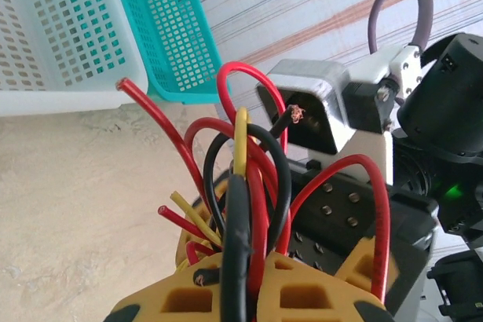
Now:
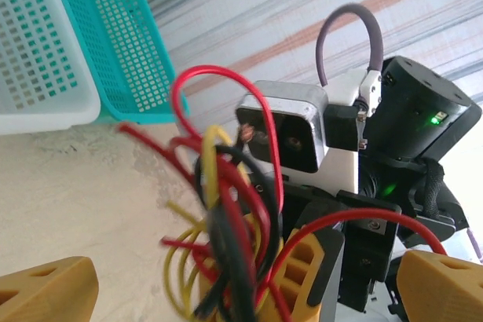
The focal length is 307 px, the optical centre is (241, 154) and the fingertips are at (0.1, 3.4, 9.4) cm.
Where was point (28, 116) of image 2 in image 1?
[76, 93]
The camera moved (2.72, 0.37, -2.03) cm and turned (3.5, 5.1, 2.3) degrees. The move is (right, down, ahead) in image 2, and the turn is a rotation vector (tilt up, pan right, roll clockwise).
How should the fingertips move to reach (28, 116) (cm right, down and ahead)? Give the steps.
Same point in image 1: (76, 93)
Lens distortion: small, but the parallax is too slight for a reliable depth
Depth by eye ≈ 26.4 cm
Right of the camera ≈ -18.5 cm
Down from the camera ≈ -3.3 cm
Offset = (right, down, depth) - fingertips = (-18.5, -3.3, 26.4) - (0.1, 3.4, 9.4) = (-18.6, -6.7, 17.0) cm
Between the fingers? no
